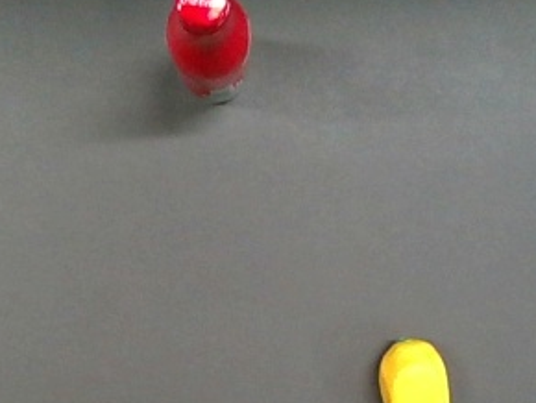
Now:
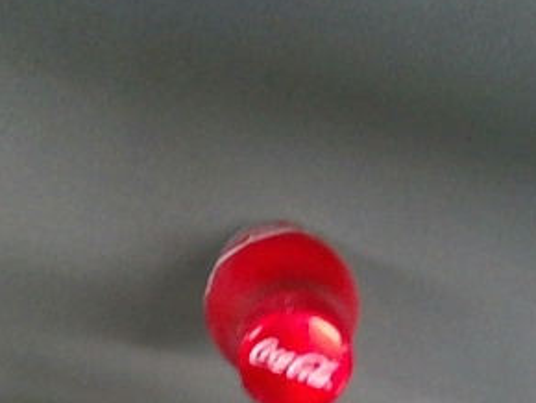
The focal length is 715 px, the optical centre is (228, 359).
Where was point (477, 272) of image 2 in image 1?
[329, 29]
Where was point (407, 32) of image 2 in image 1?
out of view
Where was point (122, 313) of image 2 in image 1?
[120, 114]
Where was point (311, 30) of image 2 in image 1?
out of view
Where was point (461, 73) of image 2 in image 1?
out of view
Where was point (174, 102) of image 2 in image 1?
out of view
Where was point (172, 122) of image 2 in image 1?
out of view
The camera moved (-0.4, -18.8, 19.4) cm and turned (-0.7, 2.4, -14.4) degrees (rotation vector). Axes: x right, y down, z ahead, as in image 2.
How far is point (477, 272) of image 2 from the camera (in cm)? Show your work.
In image 1: (329, 29)
Lens distortion: small
Without the rotation = (329, 29) rotated by (0.7, -2.4, 14.4) degrees = (379, 53)
Parallax in y = 53 - 272 = -219 px
Pixels from centre = 53 - 359 = -306 px
Depth = (focal length × move down - pixels from centre × move ahead) / parallax = (715 × (-18.8) - (-306) × 19.4) / (-219) = (-13442 - (-5936.4)) / (-219) = -7505.6 / (-219) = 34.3 cm
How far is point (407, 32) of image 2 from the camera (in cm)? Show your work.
In image 1: out of view, so can't triangulate
Estimated depth ≈ 31.1 cm
